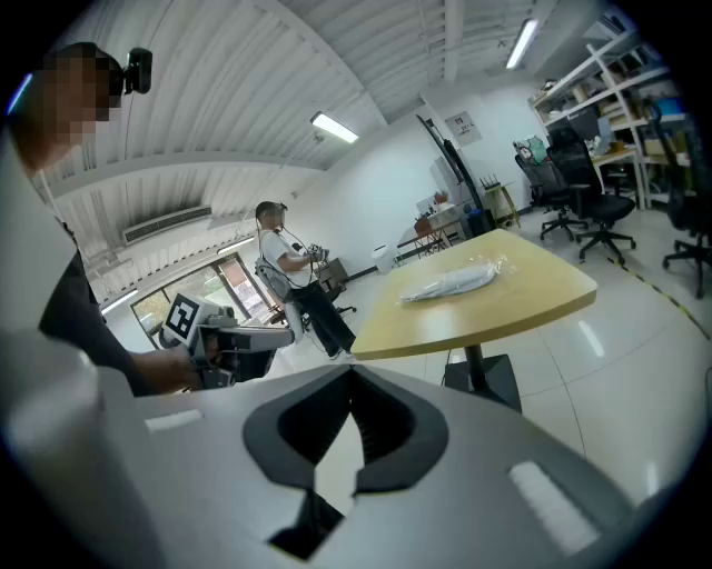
Q1. Any bag in view?
A1. Yes

Q2. Distance of the spot at pixel (253, 151) from the lens?
A2. 1.93 m

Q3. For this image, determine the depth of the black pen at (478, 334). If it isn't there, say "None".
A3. None

